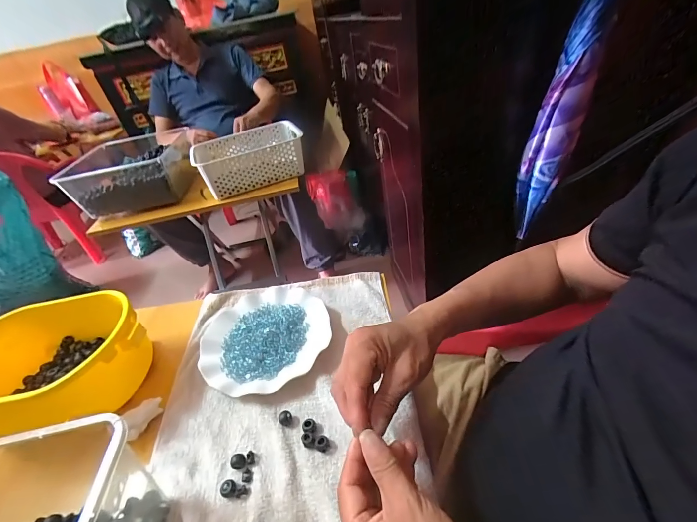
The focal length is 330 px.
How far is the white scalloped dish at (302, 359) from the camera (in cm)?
47.9
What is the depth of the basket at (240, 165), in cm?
98.0
